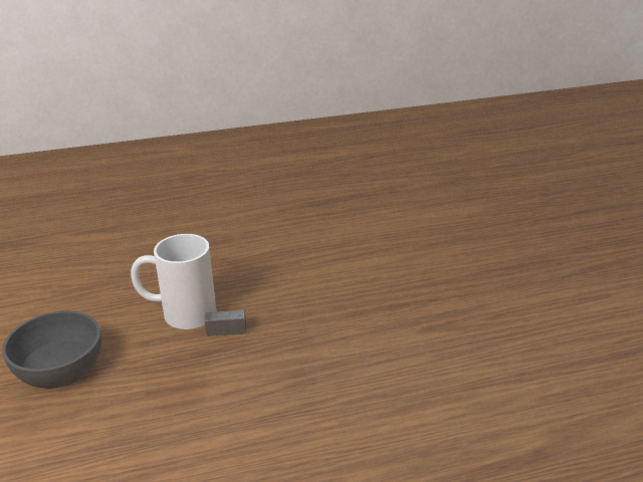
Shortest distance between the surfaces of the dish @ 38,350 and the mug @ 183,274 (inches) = 2.8
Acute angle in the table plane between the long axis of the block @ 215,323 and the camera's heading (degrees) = 86
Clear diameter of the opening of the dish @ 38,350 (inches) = 4.1
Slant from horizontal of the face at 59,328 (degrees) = 70
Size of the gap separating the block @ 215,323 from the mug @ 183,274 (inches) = 0.3
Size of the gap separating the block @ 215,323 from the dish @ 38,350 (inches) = 4.9
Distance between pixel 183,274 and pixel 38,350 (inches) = 8.0
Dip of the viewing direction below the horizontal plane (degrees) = 32
